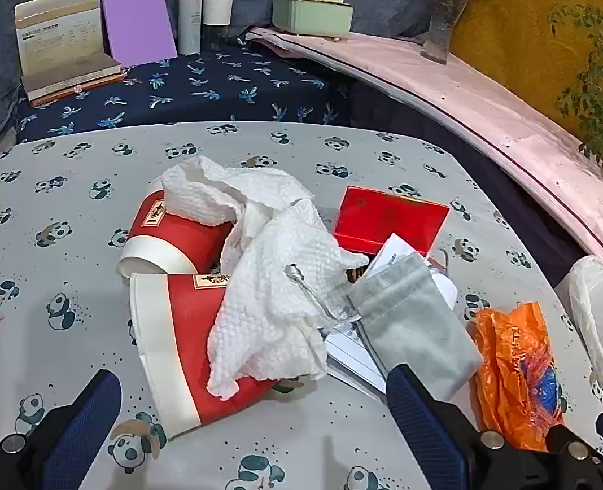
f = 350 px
Input: If you stretched a string from the surface at 357,477 straight to the surface at 70,323, how long would it be?
Output: ~20.7 cm
Input: Compute the depth of the surface at 29,338 in camera coordinates.
Output: ~17.6 cm
Input: Find the tan box. Give the pixel, then the depth in cm.
Output: 64,42, 55.5 cm
